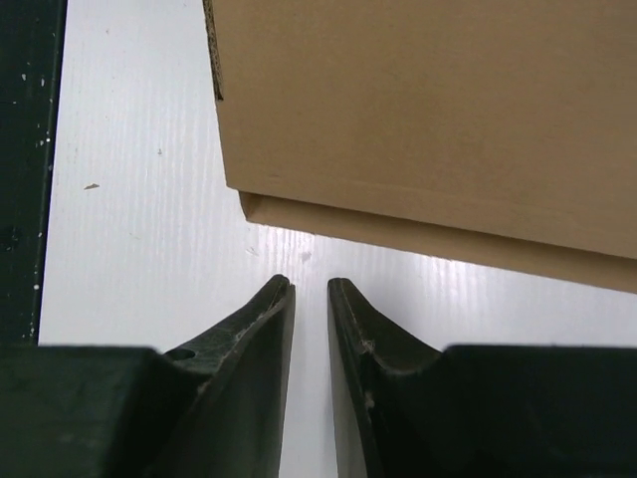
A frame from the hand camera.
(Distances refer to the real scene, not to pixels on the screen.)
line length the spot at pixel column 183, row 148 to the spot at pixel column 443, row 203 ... 14.0 cm.
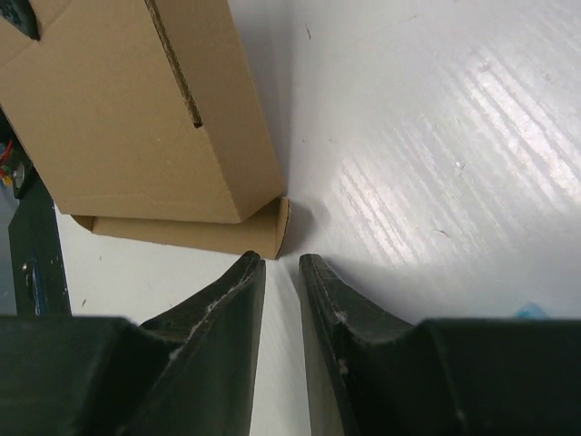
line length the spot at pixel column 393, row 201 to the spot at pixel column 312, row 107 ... 5.8 cm.
